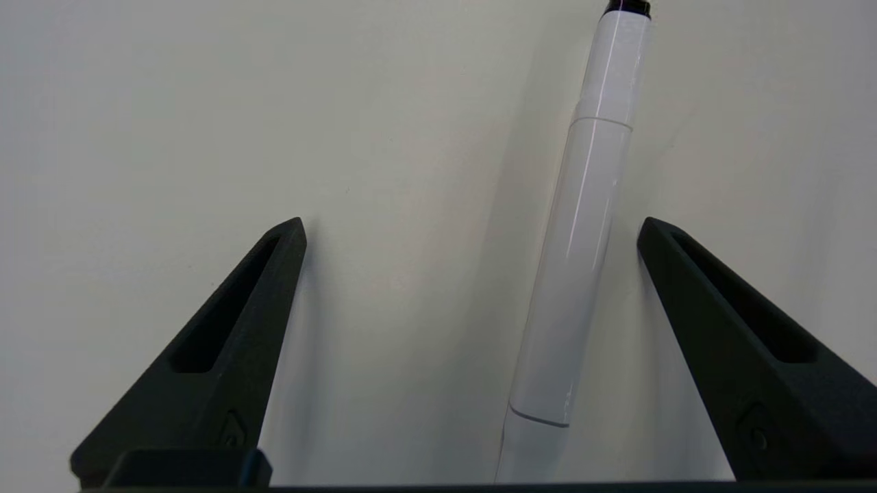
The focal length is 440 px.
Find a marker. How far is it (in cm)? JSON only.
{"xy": [582, 239], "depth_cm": 11.7}
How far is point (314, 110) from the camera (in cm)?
13.9
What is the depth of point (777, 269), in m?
0.126
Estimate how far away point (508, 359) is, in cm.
13.0
